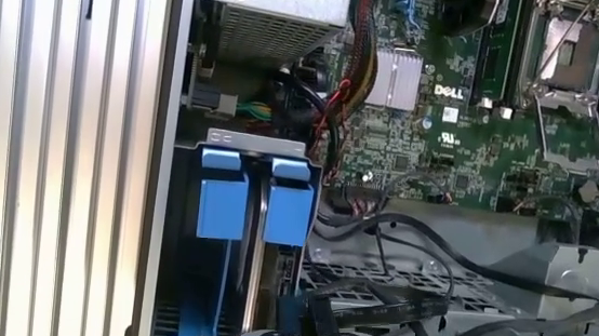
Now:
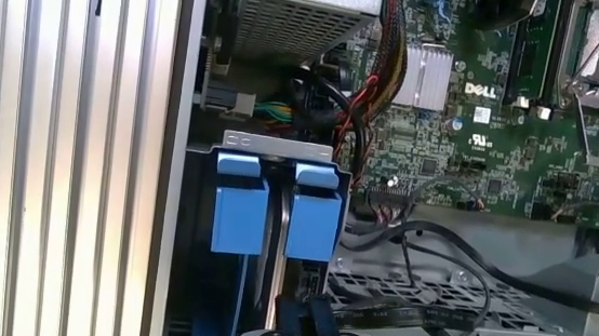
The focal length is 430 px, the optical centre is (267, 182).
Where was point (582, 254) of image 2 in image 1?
[541, 243]
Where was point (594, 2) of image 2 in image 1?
[552, 11]
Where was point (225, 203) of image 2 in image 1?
[209, 194]
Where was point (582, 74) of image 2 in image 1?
[541, 77]
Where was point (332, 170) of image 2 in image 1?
[305, 164]
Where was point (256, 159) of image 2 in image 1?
[237, 154]
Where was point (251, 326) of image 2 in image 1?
[232, 309]
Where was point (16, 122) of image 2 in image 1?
[10, 120]
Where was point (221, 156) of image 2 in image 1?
[205, 151]
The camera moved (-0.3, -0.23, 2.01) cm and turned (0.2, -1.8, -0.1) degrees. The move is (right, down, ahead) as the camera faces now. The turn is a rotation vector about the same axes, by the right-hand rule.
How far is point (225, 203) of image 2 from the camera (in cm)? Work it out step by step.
In image 1: (209, 194)
Lens distortion: small
Without the rotation = (209, 194) rotated by (-0.2, 1.8, 0.1) degrees = (223, 195)
Parallax in y = 195 − 203 = -8 px, too small to triangulate
Depth ≈ 16.6 cm
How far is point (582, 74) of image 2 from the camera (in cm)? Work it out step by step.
In image 1: (541, 77)
Lens distortion: small
Without the rotation = (541, 77) rotated by (-0.2, 1.8, 0.1) degrees = (560, 77)
Parallax in x = 560 − 582 = -22 px
Pixels from centre = 560 − 267 = 293 px
Depth = (focal length × move right − pixels from centre × move ahead) ÷ parallax = (430 × (-0.3) − 293 × 2.01) ÷ (-22) = (-129 − 588.93) ÷ (-22) = -717.93 ÷ (-22) = 32.6 cm
